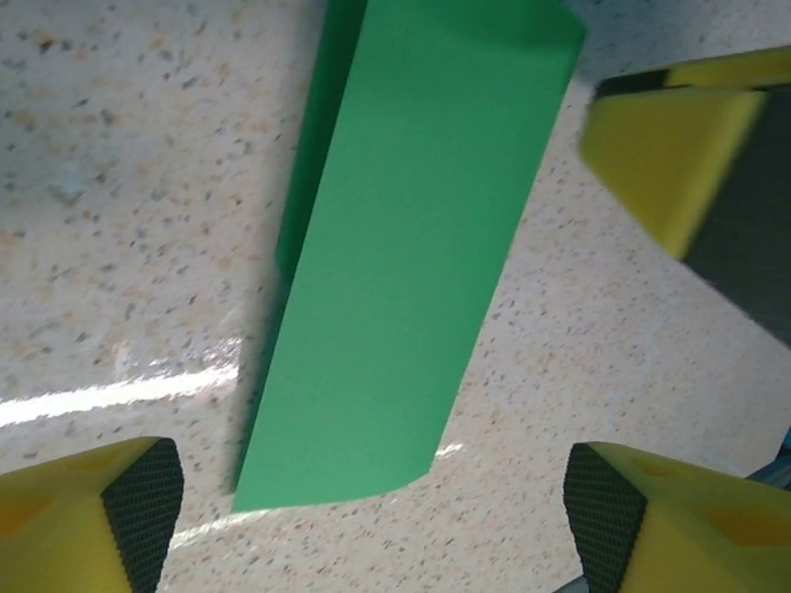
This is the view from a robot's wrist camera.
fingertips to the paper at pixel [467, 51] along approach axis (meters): 0.106
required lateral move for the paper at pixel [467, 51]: right
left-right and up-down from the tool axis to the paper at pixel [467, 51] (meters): right: 0.028, then up: 0.062
